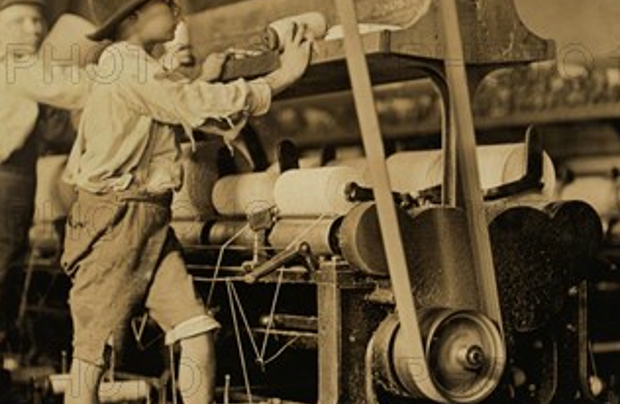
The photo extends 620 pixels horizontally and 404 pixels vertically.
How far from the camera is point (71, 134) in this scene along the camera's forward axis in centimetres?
472

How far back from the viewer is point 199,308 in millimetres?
3621

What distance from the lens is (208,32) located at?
5.12 metres

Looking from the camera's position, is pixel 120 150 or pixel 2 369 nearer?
pixel 120 150

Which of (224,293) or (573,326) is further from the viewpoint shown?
(224,293)

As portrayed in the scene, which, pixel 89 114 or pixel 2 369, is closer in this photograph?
pixel 89 114

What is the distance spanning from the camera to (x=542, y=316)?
11.4 ft

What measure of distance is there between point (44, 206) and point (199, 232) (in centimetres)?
95

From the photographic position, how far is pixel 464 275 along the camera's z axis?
10.9 ft

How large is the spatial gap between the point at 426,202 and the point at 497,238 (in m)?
0.19

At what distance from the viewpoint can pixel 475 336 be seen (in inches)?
129

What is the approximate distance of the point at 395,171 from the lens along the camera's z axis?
3.91m

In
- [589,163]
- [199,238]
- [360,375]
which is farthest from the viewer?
[589,163]

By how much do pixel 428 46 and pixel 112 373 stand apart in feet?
3.99

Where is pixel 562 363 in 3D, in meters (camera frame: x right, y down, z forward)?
(0.62, 0.40, 3.59)

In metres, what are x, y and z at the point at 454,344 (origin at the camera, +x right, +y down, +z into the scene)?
(0.32, 0.32, 3.24)

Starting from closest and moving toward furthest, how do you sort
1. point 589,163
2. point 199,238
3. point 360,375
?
point 360,375 < point 199,238 < point 589,163

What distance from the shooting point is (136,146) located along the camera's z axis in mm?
3655

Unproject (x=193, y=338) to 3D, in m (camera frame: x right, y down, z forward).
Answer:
(-0.29, 0.34, 3.59)

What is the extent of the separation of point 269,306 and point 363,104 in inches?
53.6

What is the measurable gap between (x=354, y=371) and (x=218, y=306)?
94 centimetres

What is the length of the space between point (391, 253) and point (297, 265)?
0.65 metres

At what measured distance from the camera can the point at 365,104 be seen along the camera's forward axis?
3.00 metres
